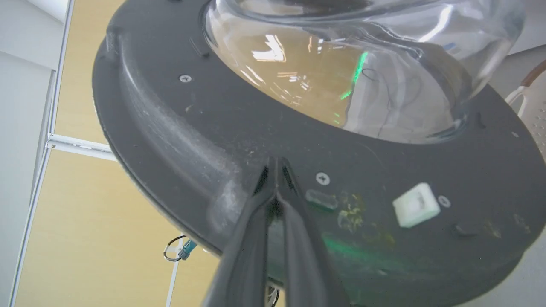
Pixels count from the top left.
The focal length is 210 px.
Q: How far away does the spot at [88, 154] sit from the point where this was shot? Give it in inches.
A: That's 30.7 inches.
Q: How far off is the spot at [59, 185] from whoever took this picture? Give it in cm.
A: Its depth is about 75.3 centimetres.
